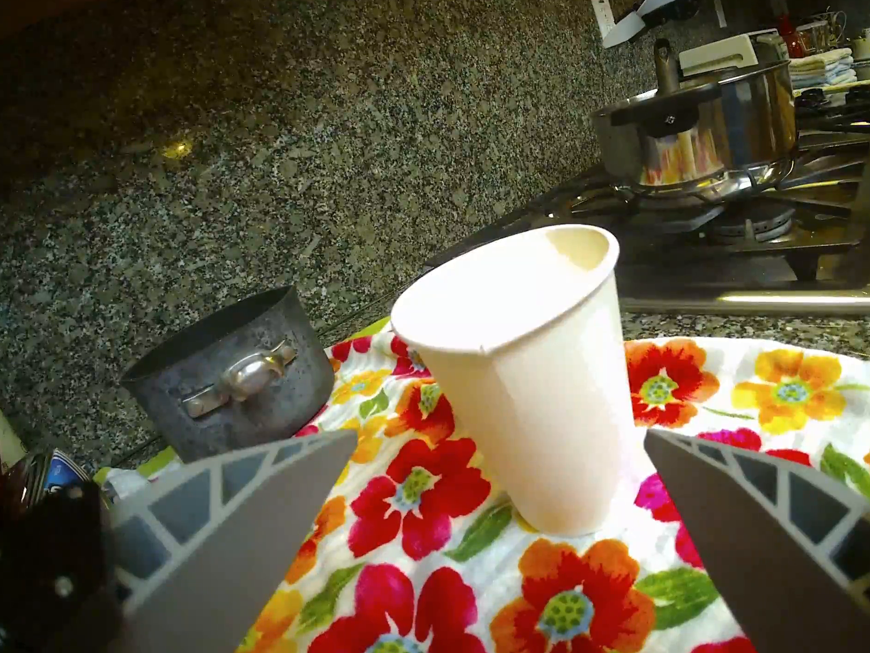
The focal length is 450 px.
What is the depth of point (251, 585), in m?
0.074
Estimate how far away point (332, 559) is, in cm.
20.6
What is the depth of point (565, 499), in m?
0.167
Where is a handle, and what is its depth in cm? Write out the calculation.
Pixel: (262, 368)
Endpoints: (186, 412), (294, 349)
Apparent span = sqrt((294 - 186)**2 + (412 - 349)**2) = 125 px
Actual span ~ 8.6 cm
Distance from the camera = focal length * actual span / apparent span = 450 * 8.6 / 125 = 31.0 cm
